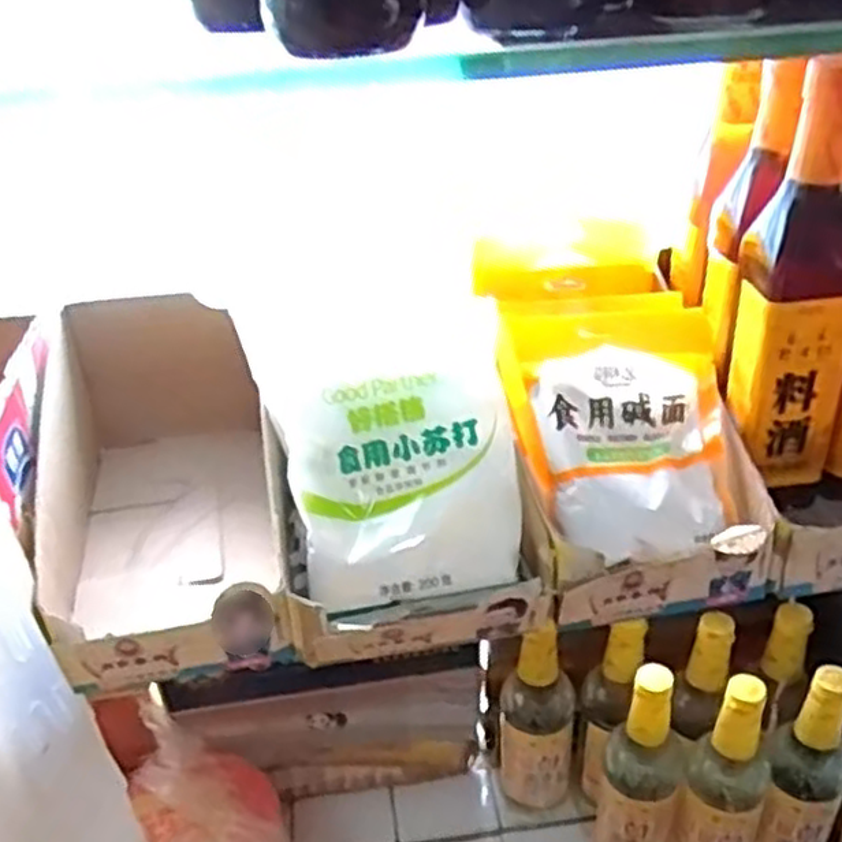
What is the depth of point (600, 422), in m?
0.52
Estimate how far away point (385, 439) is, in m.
0.50
